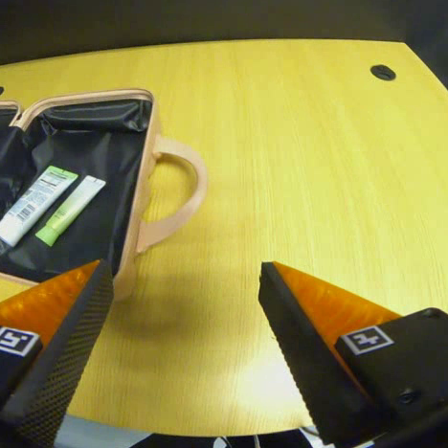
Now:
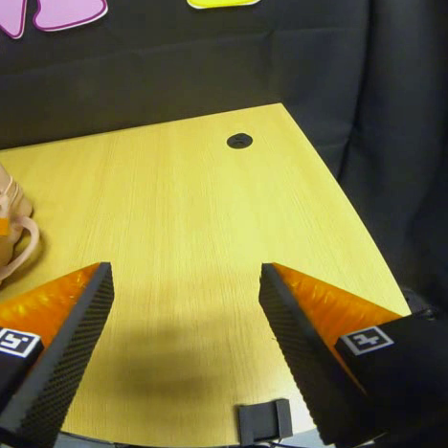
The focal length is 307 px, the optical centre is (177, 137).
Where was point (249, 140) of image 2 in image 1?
[392, 73]
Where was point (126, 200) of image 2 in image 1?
[288, 123]
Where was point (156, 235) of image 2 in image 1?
[337, 166]
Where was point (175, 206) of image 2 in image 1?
[346, 135]
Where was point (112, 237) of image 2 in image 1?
[287, 166]
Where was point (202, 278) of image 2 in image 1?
[394, 217]
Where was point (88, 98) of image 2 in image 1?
[228, 0]
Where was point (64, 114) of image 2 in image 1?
[192, 15]
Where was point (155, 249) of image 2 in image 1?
[341, 183]
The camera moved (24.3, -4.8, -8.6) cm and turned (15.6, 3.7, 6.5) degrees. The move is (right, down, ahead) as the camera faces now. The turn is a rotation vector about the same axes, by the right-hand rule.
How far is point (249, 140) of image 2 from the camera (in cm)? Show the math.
Match in image 1: (392, 73)
Lens distortion: too large to triangulate
Depth ≈ 65.9 cm
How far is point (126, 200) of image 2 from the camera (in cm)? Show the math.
Match in image 1: (288, 123)
Lens distortion: too large to triangulate
Depth ≈ 55.6 cm
